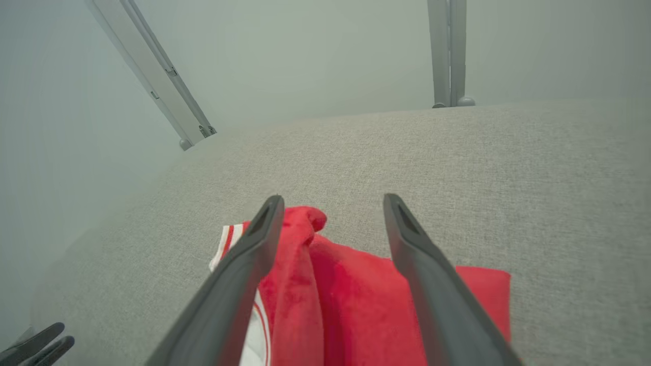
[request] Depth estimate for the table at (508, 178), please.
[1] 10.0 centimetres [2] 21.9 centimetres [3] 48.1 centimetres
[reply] 2
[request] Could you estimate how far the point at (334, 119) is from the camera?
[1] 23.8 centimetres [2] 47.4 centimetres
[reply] 2
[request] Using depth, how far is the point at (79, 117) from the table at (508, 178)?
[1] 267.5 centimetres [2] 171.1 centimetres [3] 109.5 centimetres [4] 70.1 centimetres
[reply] 3
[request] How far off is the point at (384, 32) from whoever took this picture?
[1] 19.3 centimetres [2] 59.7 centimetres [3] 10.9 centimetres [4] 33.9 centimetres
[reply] 2
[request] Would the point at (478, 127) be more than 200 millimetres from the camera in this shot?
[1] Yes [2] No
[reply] 1
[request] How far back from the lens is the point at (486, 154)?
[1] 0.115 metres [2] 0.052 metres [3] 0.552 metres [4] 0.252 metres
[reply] 4
